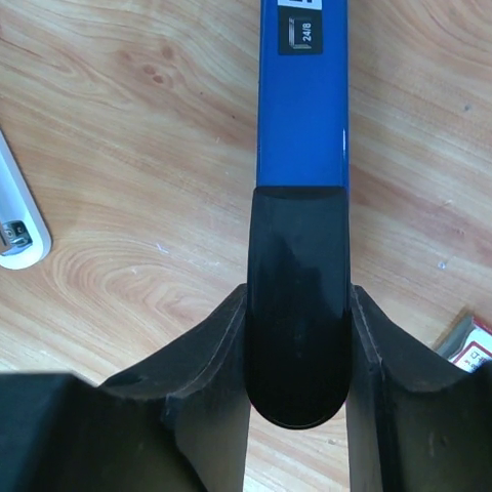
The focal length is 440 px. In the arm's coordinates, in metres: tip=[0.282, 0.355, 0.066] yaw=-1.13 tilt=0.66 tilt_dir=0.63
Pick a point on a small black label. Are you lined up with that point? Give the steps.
Small black label: at (299, 33)
Spot straight below the gripper: (279, 296)
Gap right in the image: about 0.008 m
Gap up in the image: about 0.082 m
Image right, in the arm's axes = (cos(yaw), sin(yaw)) = (cos(-1.13), sin(-1.13)) = (0.427, -0.904)
Image up, in the arm's axes = (-sin(yaw), cos(yaw)) = (0.904, 0.427)
Move = gap right * image right + gap up * image up = 0.008 * (0.427, -0.904) + 0.082 * (0.904, 0.427) = (0.078, 0.028) m
New position = tip + move = (0.282, 0.355) + (0.078, 0.028) = (0.360, 0.383) m
Distance to move = sqrt(0.078^2 + 0.028^2) = 0.083 m
Lined up (within 0.02 m)? 0.083 >= 0.02, so no
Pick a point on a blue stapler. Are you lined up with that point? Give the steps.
Blue stapler: at (302, 103)
Spot straight below the gripper: (279, 296)
Gap right in the image: about 0.009 m
Gap up in the image: about 0.062 m
Image right, in the arm's axes = (cos(yaw), sin(yaw)) = (cos(-1.13), sin(-1.13)) = (0.427, -0.904)
Image up, in the arm's axes = (-sin(yaw), cos(yaw)) = (0.904, 0.427)
Move = gap right * image right + gap up * image up = 0.009 * (0.427, -0.904) + 0.062 * (0.904, 0.427) = (0.060, 0.018) m
New position = tip + move = (0.282, 0.355) + (0.060, 0.018) = (0.342, 0.373) m
Distance to move = sqrt(0.060^2 + 0.018^2) = 0.063 m
Lined up (within 0.02 m)? 0.063 >= 0.02, so no
